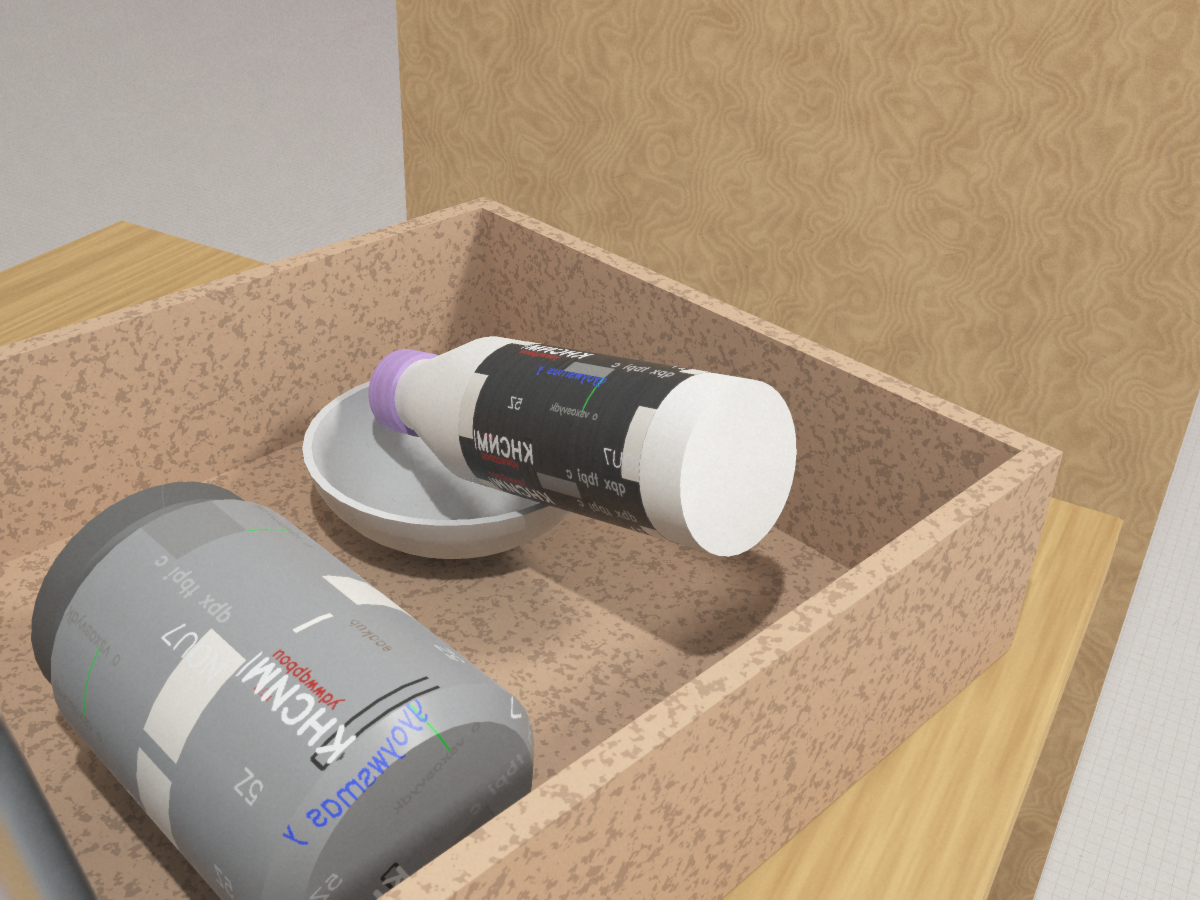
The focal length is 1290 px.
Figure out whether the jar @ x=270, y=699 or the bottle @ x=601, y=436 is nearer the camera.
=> The jar is closer to the camera.
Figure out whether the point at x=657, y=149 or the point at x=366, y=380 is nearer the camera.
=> The point at x=366, y=380 is closer to the camera.
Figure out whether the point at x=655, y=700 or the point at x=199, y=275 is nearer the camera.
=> The point at x=655, y=700 is closer to the camera.
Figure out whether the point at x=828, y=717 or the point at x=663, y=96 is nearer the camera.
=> The point at x=828, y=717 is closer to the camera.
